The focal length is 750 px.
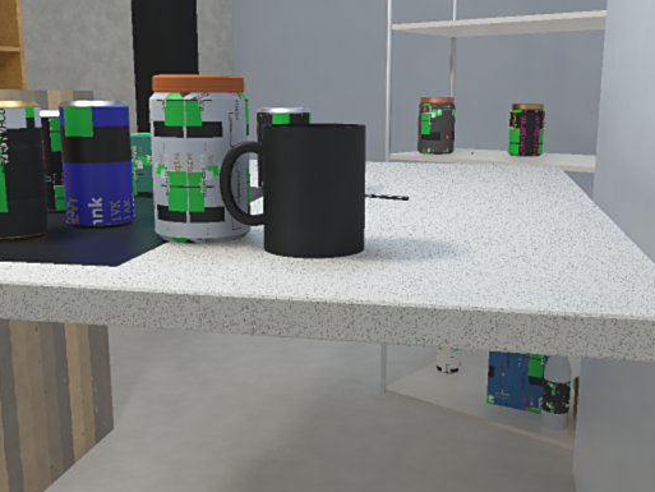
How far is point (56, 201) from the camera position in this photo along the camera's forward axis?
0.83 meters

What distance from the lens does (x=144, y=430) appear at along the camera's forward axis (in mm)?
1741

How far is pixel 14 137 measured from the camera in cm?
65.7

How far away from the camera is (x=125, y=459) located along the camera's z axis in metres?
1.60

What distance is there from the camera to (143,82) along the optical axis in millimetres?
2613

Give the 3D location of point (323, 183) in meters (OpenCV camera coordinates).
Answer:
(-0.003, -0.050, 0.601)

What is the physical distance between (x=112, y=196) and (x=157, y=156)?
100mm

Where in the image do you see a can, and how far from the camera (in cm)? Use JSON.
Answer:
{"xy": [96, 164], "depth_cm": 72.3}

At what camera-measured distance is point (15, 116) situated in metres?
0.66

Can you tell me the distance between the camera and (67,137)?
0.72 m

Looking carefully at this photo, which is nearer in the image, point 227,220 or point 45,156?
point 227,220

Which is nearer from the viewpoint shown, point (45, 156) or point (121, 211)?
point (121, 211)

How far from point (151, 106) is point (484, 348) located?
0.36m

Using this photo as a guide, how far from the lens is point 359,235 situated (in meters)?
0.63

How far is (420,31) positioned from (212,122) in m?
1.29

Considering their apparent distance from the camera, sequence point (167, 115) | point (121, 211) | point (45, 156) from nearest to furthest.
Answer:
1. point (167, 115)
2. point (121, 211)
3. point (45, 156)

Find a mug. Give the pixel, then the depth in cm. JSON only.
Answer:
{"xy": [307, 188], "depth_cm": 60.1}

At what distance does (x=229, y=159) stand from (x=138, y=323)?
0.17m

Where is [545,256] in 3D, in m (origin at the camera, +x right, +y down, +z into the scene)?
(0.181, 0.008, 0.622)

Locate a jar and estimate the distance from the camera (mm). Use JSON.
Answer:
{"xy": [197, 156], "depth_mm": 646}
